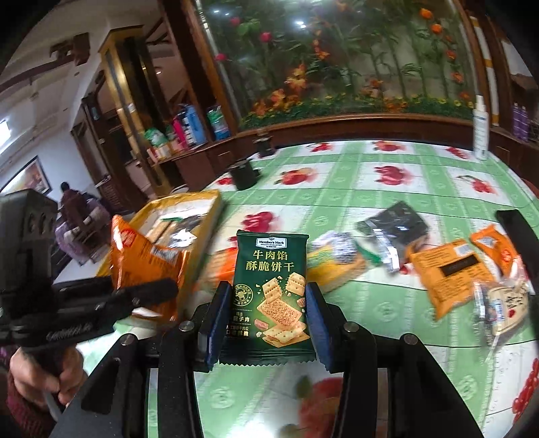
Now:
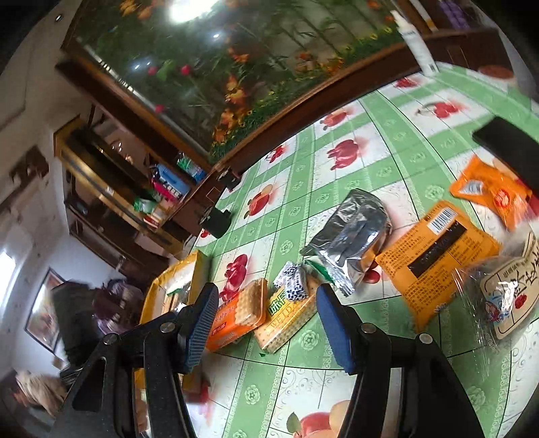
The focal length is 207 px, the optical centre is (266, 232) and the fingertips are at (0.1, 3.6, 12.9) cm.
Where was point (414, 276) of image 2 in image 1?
[442, 275]
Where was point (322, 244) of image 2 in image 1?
[380, 225]
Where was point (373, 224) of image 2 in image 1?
[418, 230]
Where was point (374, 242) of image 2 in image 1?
[415, 243]
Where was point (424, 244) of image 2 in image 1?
[450, 259]
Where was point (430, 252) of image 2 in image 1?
[454, 265]
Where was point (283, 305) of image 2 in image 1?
[323, 263]
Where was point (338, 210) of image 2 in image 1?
[389, 210]
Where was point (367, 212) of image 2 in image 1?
[414, 221]
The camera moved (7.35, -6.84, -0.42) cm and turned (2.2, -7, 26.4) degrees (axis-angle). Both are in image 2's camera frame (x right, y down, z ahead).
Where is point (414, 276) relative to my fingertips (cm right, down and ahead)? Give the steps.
Match in image 1: (442, 275)
Lens distortion: too large to triangulate
Estimated depth ≈ 12.2 cm
Right of the camera ≈ 11.0 cm
Down from the camera ≈ 3.2 cm
From the fingertips = (right, down, depth) − fingertips = (11.0, 3.2, 12.2) − (0.1, 3.6, 12.9) = (10.9, -0.4, -0.7) cm
Between the fingers? no
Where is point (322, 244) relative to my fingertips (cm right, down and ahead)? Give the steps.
Match in image 1: (380, 225)
Lens distortion: too large to triangulate
Estimated depth ≈ 18.9 cm
Right of the camera ≈ 5.3 cm
Down from the camera ≈ 1.1 cm
From the fingertips = (right, down, depth) − fingertips = (5.3, 1.1, 18.9) − (0.1, 3.6, 12.9) = (5.2, -2.5, 6.0) cm
Between the fingers? no
